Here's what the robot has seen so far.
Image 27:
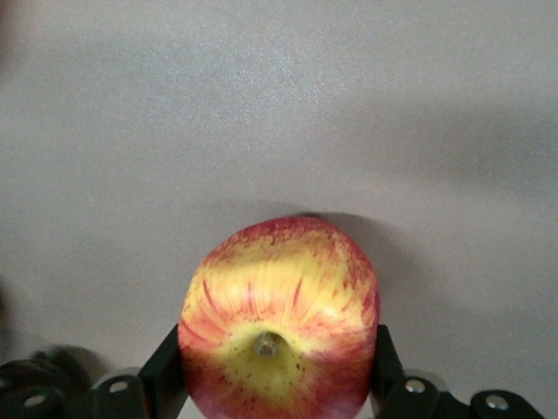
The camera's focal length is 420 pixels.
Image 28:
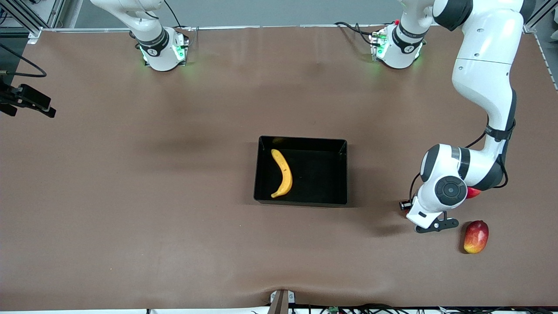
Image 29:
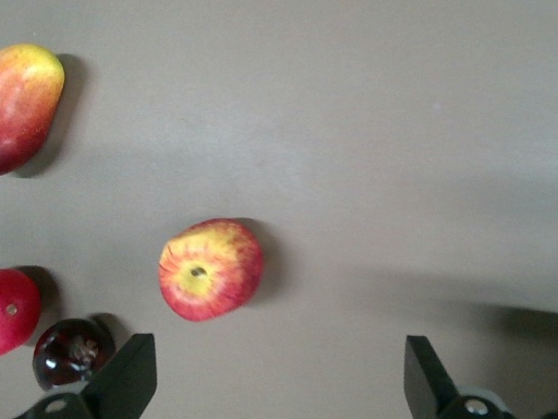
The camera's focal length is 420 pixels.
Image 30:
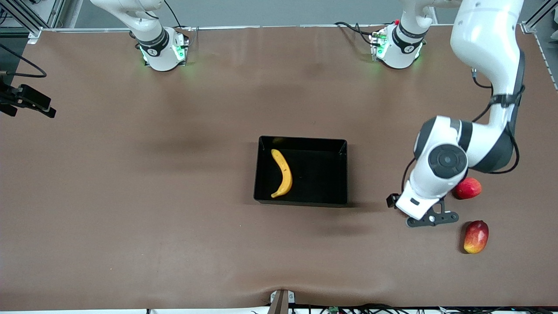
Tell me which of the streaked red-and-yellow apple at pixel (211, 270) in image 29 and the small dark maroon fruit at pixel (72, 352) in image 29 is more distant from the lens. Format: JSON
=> {"answer": "small dark maroon fruit"}
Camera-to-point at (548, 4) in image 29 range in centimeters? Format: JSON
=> {"answer_cm": 27.4}
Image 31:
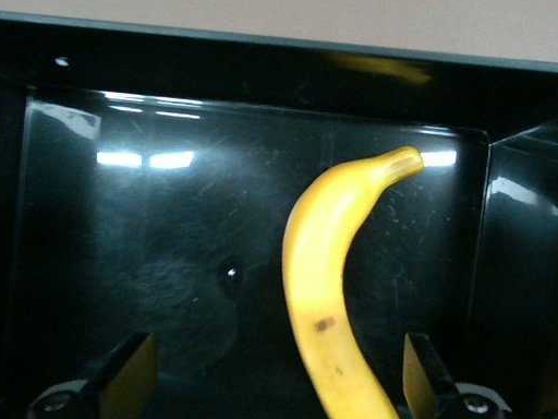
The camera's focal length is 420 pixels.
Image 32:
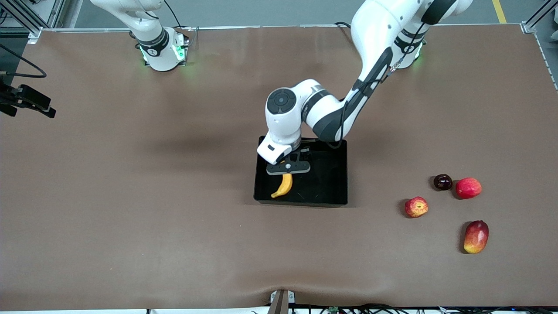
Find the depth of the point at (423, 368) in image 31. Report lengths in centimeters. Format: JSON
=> {"answer_cm": 12.5}
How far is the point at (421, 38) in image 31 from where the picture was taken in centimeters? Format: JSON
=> {"answer_cm": 25.1}
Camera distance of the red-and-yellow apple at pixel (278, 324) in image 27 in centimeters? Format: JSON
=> {"answer_cm": 12.6}
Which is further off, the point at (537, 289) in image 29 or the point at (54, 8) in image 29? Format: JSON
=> {"answer": "point at (54, 8) in image 29"}
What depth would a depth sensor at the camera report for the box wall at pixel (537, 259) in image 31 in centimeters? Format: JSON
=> {"answer_cm": 19.6}
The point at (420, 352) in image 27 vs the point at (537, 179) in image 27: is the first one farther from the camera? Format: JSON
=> {"answer": true}
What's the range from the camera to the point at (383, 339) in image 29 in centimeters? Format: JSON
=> {"answer_cm": 32.4}
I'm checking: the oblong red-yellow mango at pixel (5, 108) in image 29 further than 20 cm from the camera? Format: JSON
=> {"answer": true}
